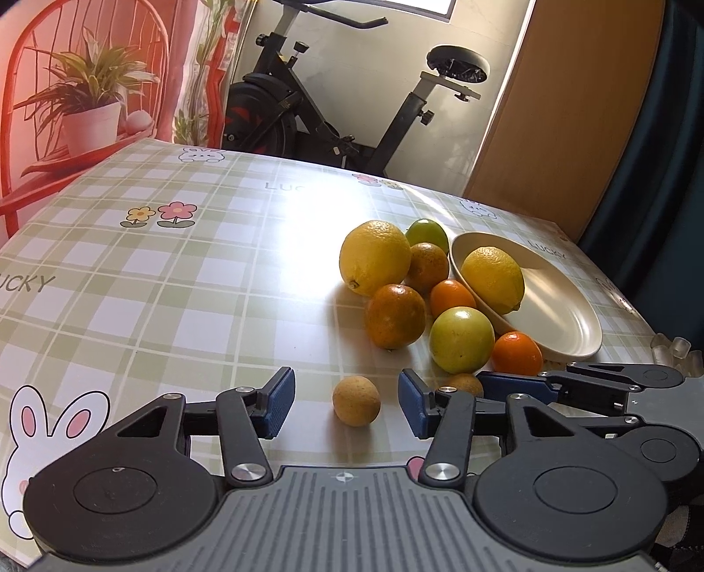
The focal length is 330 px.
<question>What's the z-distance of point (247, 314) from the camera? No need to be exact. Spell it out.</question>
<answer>Twenty-one centimetres</answer>
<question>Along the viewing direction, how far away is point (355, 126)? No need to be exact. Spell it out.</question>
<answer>One hundred twenty-nine centimetres</answer>
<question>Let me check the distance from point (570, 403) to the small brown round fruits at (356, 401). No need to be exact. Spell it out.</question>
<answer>Thirteen centimetres</answer>
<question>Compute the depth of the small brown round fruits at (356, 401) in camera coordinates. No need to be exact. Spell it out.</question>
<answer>Sixteen centimetres</answer>
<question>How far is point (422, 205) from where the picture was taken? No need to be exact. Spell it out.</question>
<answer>Forty-five centimetres</answer>
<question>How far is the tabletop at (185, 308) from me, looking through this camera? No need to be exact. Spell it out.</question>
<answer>Twenty centimetres</answer>
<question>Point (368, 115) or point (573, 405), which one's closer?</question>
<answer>Point (573, 405)</answer>
